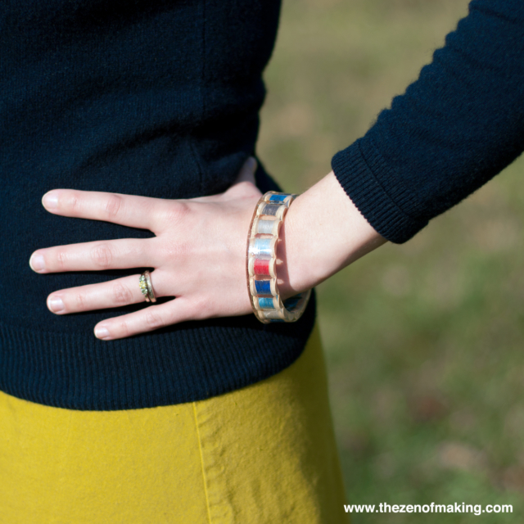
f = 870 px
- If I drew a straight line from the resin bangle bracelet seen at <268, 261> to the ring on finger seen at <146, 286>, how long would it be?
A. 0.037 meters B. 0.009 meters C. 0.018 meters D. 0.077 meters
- D
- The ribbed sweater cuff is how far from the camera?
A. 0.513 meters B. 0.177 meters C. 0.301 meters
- A
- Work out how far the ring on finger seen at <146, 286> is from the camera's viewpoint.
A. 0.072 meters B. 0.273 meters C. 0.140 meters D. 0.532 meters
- D
